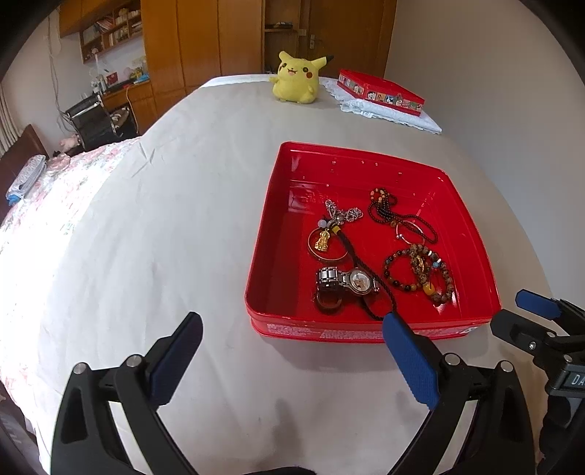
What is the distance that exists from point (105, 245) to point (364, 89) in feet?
2.363

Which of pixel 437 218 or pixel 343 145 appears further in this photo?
pixel 343 145

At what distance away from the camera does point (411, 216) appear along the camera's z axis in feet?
0.983

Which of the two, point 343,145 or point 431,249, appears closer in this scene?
point 431,249

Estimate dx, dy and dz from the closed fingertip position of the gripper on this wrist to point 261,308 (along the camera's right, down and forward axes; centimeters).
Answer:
(-2.8, 1.9, 6.5)

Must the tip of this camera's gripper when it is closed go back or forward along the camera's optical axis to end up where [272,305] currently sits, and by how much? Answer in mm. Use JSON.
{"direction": "forward", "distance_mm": 86}

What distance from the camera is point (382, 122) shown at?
51.6 cm

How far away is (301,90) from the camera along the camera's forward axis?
1.633ft

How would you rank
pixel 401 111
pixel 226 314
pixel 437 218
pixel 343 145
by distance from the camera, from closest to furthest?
1. pixel 226 314
2. pixel 437 218
3. pixel 343 145
4. pixel 401 111

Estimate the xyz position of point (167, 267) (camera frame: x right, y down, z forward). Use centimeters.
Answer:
(-14.6, 2.2, 23.1)

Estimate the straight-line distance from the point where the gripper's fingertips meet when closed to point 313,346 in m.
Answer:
0.087

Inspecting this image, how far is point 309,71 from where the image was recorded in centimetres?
45.1

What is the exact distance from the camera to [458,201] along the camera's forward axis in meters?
0.239

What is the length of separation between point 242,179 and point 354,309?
24.1cm

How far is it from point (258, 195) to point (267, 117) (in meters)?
0.288

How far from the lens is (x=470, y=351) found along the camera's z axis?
0.184 meters

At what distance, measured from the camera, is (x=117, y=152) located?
3.283 ft

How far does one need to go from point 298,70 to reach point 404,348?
62.2 cm

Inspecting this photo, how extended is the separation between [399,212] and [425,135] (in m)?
0.423

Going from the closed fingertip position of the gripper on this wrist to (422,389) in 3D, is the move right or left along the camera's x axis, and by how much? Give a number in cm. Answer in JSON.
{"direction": "right", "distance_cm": 4.9}

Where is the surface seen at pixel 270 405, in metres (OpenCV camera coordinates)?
(-0.019, 0.136, 0.160)

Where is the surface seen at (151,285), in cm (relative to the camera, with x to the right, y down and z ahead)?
(-16.0, 4.2, 21.6)

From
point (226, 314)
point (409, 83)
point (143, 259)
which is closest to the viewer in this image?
point (226, 314)

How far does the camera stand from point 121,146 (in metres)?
1.045

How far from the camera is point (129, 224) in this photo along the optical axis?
10.42 inches

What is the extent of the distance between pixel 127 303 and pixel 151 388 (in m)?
0.203
